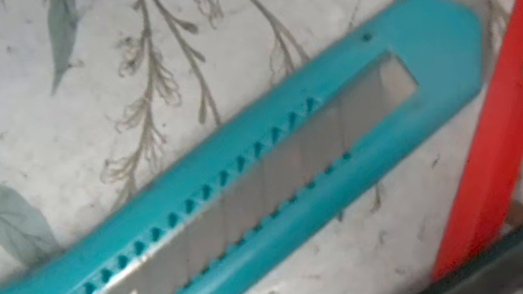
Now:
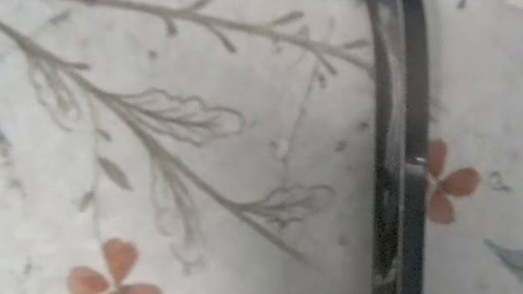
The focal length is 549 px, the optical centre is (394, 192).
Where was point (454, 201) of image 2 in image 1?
out of view
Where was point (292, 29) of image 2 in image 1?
out of view
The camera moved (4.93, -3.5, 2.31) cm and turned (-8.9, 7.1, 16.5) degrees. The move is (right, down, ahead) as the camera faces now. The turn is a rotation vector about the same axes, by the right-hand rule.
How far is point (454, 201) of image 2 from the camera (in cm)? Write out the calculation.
Same point in image 1: out of view, so can't triangulate
Estimated depth ≈ 9.0 cm
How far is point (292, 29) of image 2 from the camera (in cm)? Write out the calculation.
Same point in image 1: out of view, so can't triangulate
Estimated depth ≈ 8.5 cm
